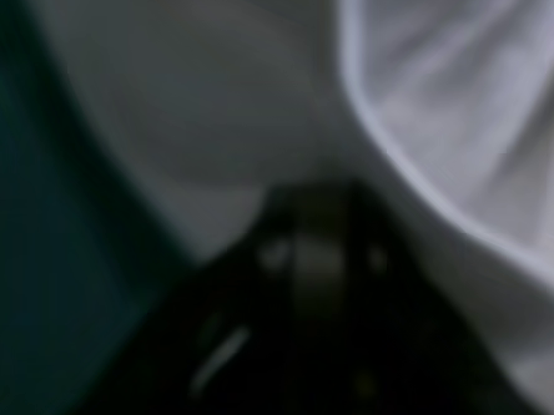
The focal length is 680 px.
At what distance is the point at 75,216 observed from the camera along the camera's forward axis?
15.8cm

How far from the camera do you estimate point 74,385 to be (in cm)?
15.2

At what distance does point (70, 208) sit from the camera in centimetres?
15.8

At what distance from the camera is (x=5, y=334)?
15.2 centimetres

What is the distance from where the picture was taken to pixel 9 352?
0.15 meters

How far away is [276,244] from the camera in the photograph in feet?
0.33

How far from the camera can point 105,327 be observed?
155 mm

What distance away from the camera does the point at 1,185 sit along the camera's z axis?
157 millimetres

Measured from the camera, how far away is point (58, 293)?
155 millimetres
